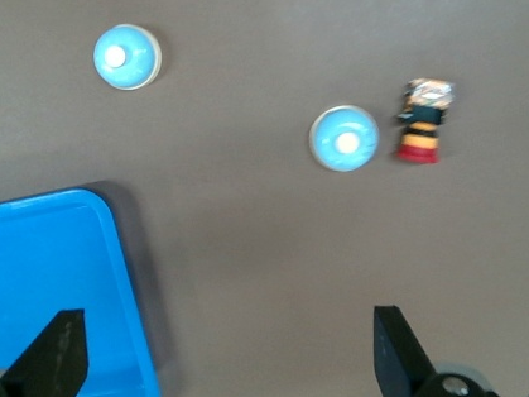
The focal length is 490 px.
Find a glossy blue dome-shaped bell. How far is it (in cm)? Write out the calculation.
Position in the image: (128, 51)
Endpoints: (94, 56), (160, 56)
Size in pixels = 160 - 94 = 66 px
True size ≈ 6.2 cm
Depth = focal length * true size / size in pixels = 490 * 6.2 / 66 = 46.0 cm
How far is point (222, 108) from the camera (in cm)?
49.2
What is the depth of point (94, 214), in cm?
51.5
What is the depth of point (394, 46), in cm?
46.7
